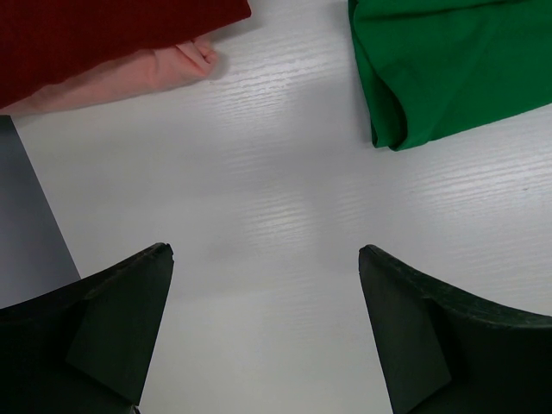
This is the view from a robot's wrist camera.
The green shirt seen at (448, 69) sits 197 mm from the camera.
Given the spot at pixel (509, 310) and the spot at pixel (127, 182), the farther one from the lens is the spot at pixel (127, 182).
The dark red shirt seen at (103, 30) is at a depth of 179 mm.
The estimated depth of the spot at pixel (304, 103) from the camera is 231 mm.
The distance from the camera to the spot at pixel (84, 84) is 216 mm.
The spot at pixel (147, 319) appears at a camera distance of 121 mm.
